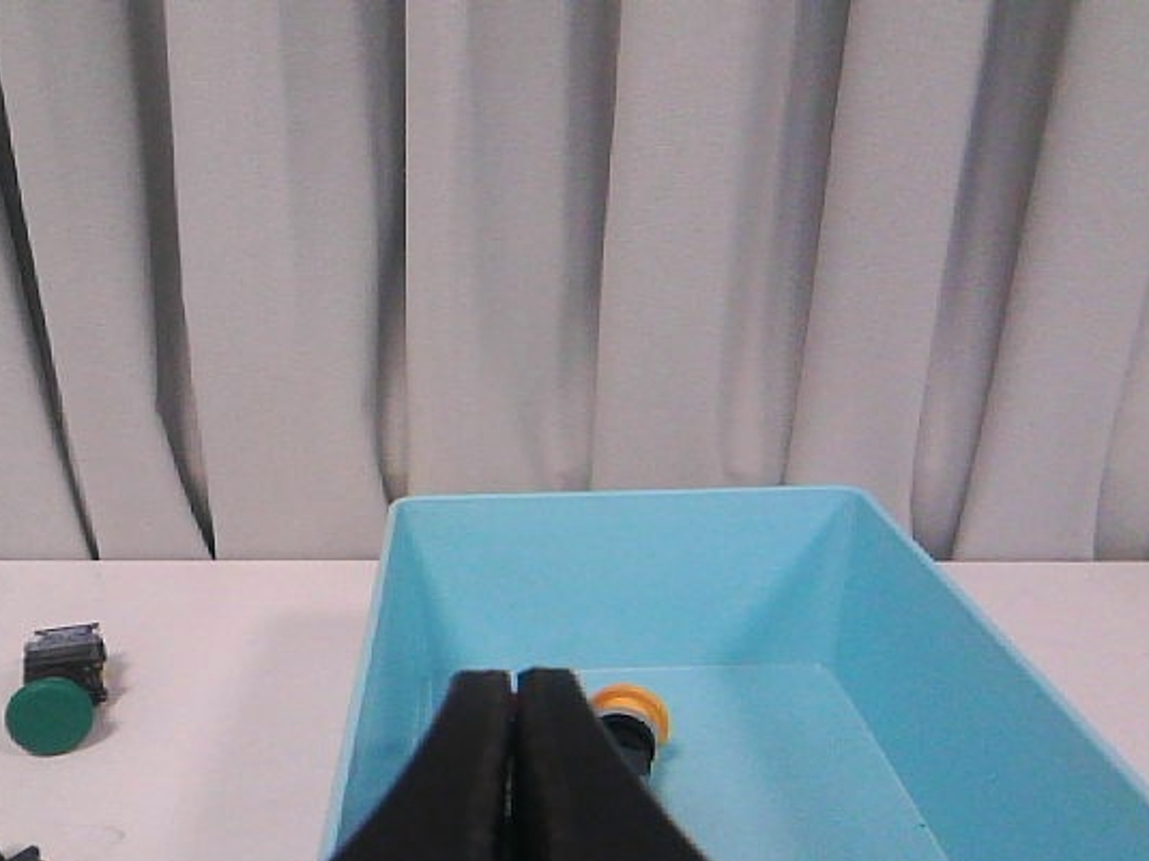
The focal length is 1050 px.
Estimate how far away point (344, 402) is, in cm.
64.5
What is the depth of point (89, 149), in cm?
57.7
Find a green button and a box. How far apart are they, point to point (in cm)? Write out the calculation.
Green button: at (52, 709), depth ≈ 49.5 cm
Box: at (877, 771), depth ≈ 47.8 cm
Gap in the image plane ≈ 37.8 cm
Depth gap = 49.5 - 47.8 = 1.7 cm
Distance = √(gap in the image plane² + depth gap²) = √(37.8² + 1.7²) = 37.8 cm
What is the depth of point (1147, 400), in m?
0.64
